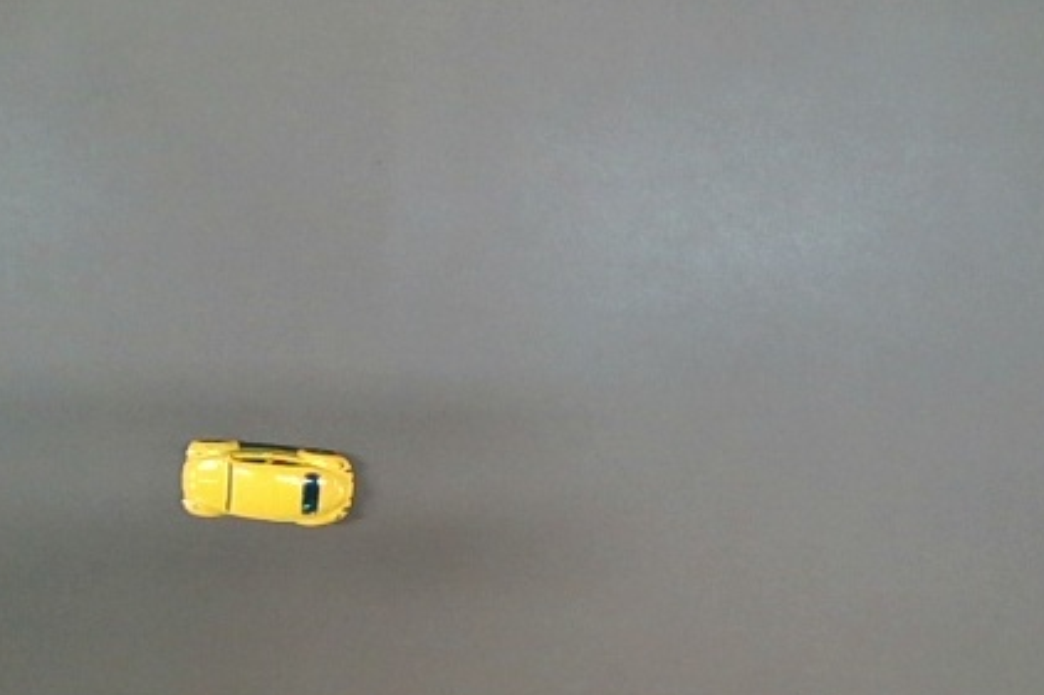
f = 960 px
1. For my lab report, what is the width of the yellow beetle car at (x=268, y=486) in mm? Roughly is fine.
43 millimetres
